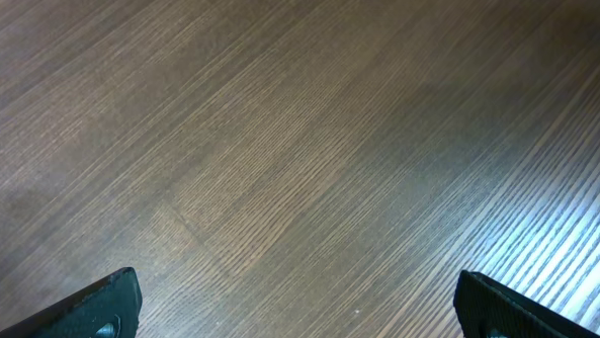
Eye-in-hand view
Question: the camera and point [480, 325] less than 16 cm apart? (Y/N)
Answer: Y.

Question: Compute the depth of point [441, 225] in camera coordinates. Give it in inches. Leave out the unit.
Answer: 11.8

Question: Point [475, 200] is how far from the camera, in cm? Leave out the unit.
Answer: 30.3

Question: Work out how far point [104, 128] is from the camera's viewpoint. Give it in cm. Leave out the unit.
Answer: 31.3

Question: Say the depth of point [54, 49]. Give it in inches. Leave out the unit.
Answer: 12.9

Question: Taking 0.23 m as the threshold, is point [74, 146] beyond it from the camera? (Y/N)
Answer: Y.

